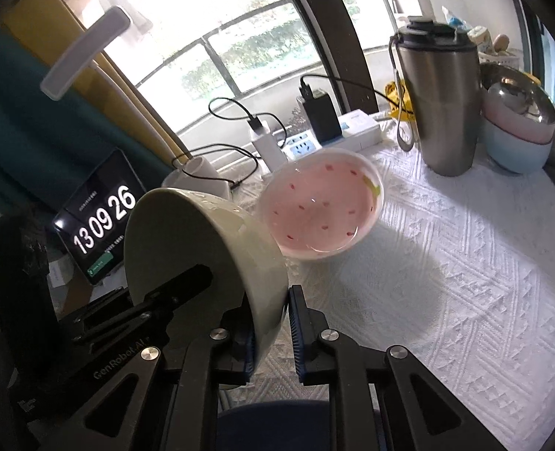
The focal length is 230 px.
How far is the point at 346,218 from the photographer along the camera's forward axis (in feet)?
0.75

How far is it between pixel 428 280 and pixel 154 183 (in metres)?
0.42

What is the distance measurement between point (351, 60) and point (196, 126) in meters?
1.67

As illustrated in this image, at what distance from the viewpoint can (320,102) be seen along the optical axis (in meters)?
0.25

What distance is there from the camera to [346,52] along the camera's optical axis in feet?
1.02

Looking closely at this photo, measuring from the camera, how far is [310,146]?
29.9 cm

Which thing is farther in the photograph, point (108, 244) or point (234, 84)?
point (234, 84)

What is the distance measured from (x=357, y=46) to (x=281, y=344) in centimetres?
47.0

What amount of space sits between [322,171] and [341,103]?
28.6cm

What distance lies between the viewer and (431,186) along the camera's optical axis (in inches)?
8.16

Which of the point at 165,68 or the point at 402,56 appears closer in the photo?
the point at 402,56

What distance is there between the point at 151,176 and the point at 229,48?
1562 millimetres

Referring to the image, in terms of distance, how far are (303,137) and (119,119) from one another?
295 millimetres

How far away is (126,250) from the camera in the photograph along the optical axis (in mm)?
129

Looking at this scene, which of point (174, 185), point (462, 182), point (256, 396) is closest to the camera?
point (256, 396)

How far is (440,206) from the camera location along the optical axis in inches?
7.44

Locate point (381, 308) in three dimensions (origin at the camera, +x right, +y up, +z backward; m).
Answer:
(0.086, -0.067, -0.164)

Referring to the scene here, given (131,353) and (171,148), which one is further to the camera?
(171,148)

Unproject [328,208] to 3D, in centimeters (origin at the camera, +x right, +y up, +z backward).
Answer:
(5.6, 1.8, -24.5)

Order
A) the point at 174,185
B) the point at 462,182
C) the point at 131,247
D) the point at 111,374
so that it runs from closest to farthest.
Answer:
the point at 111,374
the point at 131,247
the point at 462,182
the point at 174,185

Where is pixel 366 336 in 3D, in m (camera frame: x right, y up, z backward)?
(0.072, -0.088, -0.155)

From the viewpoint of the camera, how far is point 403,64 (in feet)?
0.48

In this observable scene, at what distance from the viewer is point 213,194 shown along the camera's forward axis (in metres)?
0.34
